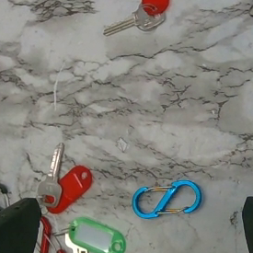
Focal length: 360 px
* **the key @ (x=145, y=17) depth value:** 11.3 inches
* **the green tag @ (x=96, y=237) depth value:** 10.6 inches
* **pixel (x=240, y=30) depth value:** 9.9 inches
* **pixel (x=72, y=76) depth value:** 12.2 inches
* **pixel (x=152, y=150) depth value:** 10.4 inches
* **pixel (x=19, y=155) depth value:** 12.6 inches
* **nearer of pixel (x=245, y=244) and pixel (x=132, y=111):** pixel (x=245, y=244)
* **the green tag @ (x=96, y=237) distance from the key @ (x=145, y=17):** 6.8 inches
